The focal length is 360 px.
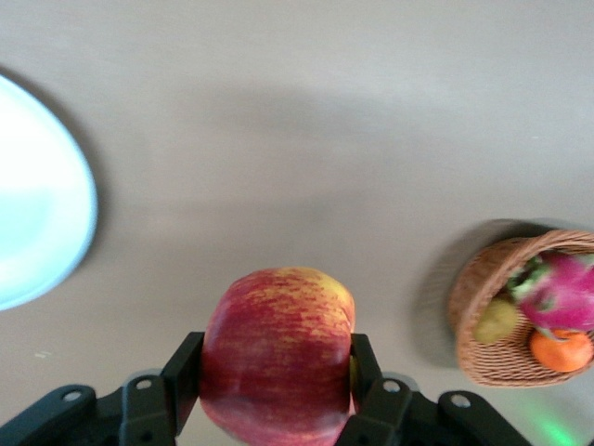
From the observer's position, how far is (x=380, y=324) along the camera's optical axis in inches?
18.74

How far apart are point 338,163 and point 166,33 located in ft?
0.629

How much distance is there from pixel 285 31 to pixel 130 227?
0.734ft

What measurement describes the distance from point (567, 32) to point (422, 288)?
1.109 ft

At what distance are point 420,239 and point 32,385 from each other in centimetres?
44.9

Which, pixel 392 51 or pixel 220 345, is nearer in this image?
pixel 220 345

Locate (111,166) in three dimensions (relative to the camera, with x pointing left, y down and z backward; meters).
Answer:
(0.161, -0.052, -0.307)

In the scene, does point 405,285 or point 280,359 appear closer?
point 280,359

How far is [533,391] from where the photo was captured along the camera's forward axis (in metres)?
0.671

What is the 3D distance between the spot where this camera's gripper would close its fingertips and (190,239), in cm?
21.7

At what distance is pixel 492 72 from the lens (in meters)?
0.390

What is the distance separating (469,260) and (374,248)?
0.504ft

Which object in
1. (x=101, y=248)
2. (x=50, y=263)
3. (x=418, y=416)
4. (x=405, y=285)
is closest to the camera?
(x=418, y=416)

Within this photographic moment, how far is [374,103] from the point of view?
36.1 centimetres

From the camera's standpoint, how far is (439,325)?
513mm

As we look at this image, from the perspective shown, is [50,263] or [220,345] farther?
[50,263]

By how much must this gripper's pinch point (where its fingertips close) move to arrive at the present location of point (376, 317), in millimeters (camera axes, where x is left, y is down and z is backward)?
(-110, 55, -304)

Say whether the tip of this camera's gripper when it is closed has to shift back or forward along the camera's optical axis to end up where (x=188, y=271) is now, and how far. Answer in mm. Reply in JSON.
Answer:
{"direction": "forward", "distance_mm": 199}

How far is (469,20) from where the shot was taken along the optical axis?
361 millimetres

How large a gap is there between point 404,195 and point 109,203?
0.999 ft

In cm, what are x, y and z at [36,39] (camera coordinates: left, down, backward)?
(19.2, -13.7, -26.1)

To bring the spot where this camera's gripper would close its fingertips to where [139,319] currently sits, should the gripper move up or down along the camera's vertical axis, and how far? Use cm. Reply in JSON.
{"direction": "down", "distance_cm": 3.2}

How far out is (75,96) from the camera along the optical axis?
0.280 metres

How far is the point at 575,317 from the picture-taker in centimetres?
43.1

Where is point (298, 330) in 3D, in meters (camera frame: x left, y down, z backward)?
(0.001, 0.036, -0.125)

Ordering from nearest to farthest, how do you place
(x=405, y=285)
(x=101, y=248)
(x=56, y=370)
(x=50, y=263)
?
1. (x=50, y=263)
2. (x=101, y=248)
3. (x=56, y=370)
4. (x=405, y=285)

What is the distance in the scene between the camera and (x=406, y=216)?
425mm
